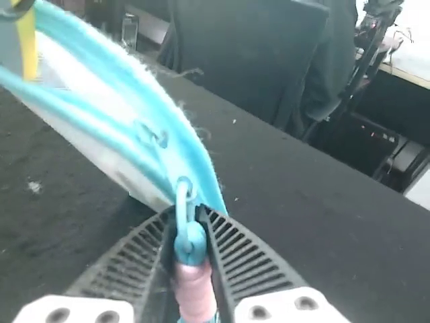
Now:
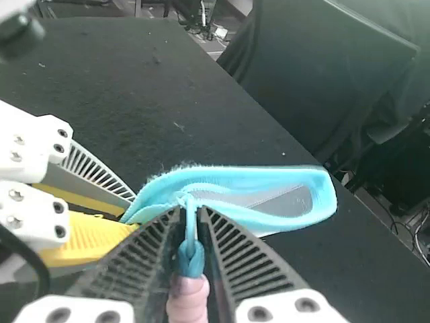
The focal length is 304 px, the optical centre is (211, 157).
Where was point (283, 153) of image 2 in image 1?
[234, 123]
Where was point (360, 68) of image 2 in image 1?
[285, 42]
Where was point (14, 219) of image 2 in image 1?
out of view
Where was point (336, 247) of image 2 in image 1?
[314, 196]
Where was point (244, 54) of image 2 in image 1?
[172, 60]
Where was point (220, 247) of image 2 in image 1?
on the gripper
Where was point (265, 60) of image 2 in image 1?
[193, 60]
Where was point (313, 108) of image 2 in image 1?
[251, 94]
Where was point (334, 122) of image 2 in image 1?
[274, 103]
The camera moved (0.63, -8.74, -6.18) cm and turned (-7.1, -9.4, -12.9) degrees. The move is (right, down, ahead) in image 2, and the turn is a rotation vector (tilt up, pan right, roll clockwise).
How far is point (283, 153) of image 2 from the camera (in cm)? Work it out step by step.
Same point in image 1: (234, 123)
Lens distortion: small
Corrected for the turn = (234, 123) rotated by (7.1, 9.4, 12.9) degrees = (298, 95)
Parallax in y = 95 - 153 = -58 px
Pixels from centre = 95 - 157 = -62 px
Depth = (focal length * move down - pixels from centre * move ahead) / parallax = (304 * (-8.74) - (-62) * (-6.18)) / (-58) = (-2656.96 - 383.16) / (-58) = -3040.12 / (-58) = 52.4 cm
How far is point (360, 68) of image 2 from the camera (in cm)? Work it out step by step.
Same point in image 1: (285, 42)
Lens distortion: small
Corrected for the turn = (285, 42) rotated by (7.1, 9.4, 12.9) degrees = (378, 16)
Parallax in y = 16 - 68 = -52 px
Pixels from centre = 16 - 157 = -141 px
Depth = (focal length * move down - pixels from centre * move ahead) / parallax = (304 * (-8.74) - (-141) * (-6.18)) / (-52) = (-2656.96 - 871.38) / (-52) = -3528.34 / (-52) = 67.9 cm
